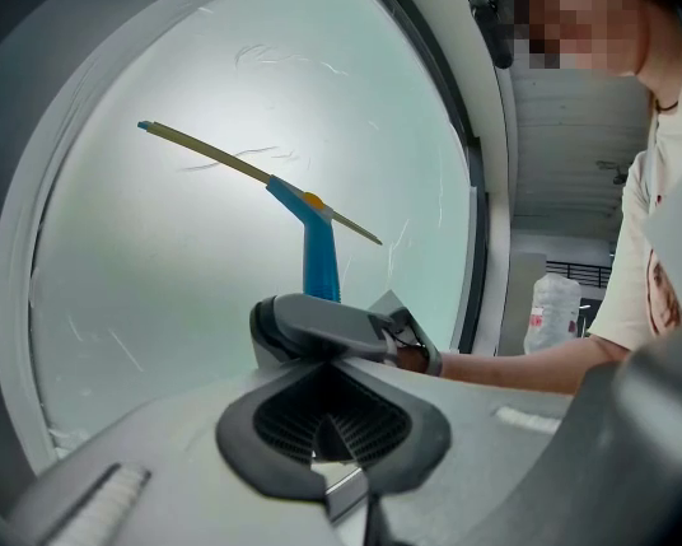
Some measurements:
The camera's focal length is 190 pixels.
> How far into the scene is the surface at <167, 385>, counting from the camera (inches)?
About 5 in.
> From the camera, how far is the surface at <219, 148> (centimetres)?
About 14 cm.
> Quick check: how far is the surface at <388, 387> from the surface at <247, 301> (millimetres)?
About 163 mm.
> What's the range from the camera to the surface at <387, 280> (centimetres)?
About 40 cm.
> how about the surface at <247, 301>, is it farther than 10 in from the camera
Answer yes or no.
No.
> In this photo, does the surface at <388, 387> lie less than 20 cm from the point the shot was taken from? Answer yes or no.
Yes.
